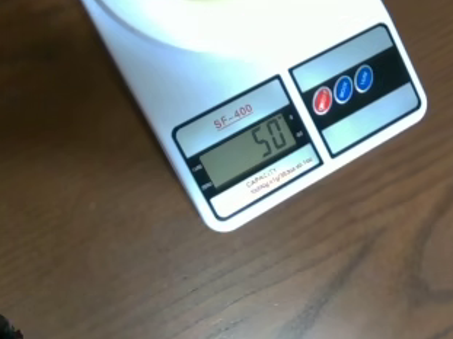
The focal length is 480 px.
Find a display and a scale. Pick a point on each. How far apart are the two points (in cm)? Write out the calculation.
Display: at (265, 140), depth ≈ 25.4 cm
Scale: at (271, 80), depth ≈ 25.5 cm
Difference across the image ≈ 3.2 cm
Depth difference = 25.5 - 25.4 = 0.1 cm
Straight-line distance = sqrt(difference across the image^2 + depth difference^2) = sqrt(3.2^2 + 0.1^2) = 3.2 cm
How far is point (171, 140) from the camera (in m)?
0.242
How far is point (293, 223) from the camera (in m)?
0.273
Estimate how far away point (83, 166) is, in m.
0.253
